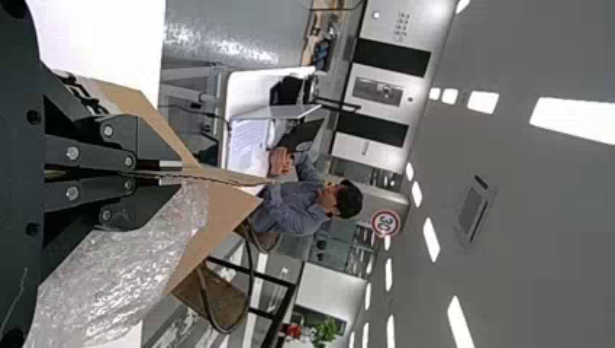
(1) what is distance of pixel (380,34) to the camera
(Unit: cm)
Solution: Maybe 932.6 cm.
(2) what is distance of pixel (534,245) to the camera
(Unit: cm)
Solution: About 264.2 cm.
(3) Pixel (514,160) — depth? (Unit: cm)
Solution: 335.8 cm.
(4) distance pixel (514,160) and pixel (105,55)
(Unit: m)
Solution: 3.857 m
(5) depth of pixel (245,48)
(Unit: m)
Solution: I'd say 2.709 m.
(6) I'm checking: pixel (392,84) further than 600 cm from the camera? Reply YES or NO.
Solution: YES.
